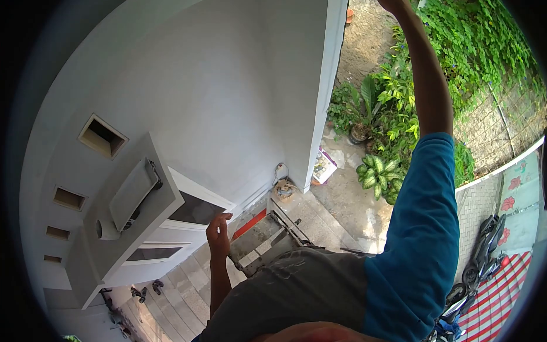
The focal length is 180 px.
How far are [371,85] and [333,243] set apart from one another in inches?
90.44

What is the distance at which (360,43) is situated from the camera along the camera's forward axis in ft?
5.935

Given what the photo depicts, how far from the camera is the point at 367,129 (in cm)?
247.5

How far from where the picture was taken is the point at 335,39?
511mm

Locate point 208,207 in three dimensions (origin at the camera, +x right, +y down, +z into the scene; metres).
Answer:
(-1.028, 0.573, 2.681)

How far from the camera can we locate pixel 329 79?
0.713 meters

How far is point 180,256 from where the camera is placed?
2.142 meters

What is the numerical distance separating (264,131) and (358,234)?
2071 mm

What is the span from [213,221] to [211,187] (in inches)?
45.84

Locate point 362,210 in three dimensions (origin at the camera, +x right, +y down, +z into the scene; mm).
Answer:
(1383, 620, 2517)

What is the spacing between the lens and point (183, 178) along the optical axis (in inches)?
45.65

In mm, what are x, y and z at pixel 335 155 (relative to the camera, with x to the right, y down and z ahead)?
(1002, -249, 2775)

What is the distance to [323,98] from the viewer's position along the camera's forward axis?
818 mm

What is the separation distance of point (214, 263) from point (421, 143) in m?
0.585

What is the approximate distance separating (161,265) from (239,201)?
1457mm

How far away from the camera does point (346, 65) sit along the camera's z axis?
2.327 meters

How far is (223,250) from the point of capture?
461 millimetres

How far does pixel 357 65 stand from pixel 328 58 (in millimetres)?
2247

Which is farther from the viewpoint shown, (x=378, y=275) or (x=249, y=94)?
(x=249, y=94)
